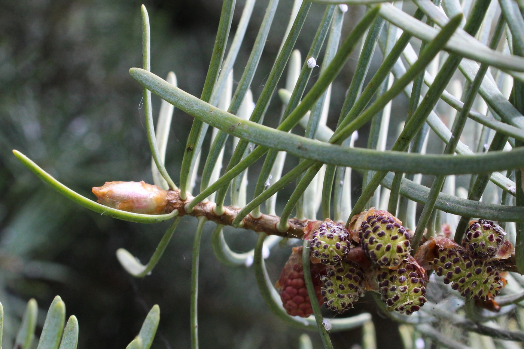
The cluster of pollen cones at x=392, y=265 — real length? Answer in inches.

approximately 1.1 in

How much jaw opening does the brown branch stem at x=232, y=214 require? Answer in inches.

approximately 0.1 in

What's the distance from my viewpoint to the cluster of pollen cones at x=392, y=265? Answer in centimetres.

approximately 6.2 cm

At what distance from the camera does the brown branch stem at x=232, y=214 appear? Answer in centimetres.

approximately 7.7 cm

